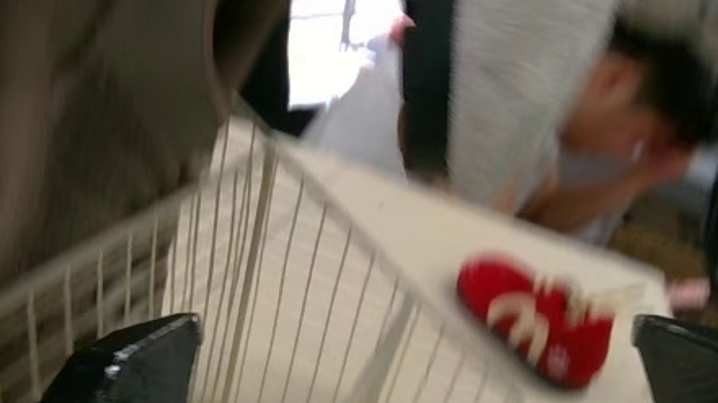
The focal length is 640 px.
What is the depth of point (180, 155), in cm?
17.8
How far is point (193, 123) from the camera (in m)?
0.171
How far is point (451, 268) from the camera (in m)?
0.606
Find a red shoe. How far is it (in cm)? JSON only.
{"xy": [544, 318], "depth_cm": 49.1}
